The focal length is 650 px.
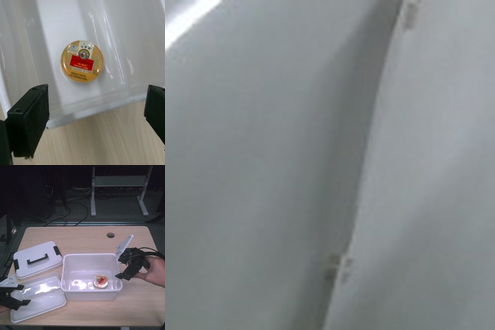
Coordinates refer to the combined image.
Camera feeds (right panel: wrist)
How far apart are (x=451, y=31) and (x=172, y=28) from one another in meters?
0.080

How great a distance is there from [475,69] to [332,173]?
51 mm

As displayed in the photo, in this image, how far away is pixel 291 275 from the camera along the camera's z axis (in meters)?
0.164

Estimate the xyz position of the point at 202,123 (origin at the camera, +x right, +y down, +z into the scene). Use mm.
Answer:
(-35, -11, 173)

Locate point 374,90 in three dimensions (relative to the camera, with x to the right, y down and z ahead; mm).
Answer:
(12, -21, 179)

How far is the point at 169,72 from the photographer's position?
0.580 ft

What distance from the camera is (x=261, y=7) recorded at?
184mm

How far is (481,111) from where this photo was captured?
179 millimetres

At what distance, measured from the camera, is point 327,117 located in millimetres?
176

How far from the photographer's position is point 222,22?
0.596 feet

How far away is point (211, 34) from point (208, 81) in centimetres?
1.5

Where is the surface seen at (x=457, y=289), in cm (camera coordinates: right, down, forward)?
(3.2, 3.1, 16.5)

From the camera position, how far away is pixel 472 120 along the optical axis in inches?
7.00

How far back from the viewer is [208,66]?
17.8cm

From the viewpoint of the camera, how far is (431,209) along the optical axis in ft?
0.558

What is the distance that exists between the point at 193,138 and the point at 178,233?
0.026m

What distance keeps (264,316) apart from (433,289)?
0.043 m

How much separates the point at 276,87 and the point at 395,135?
35 mm
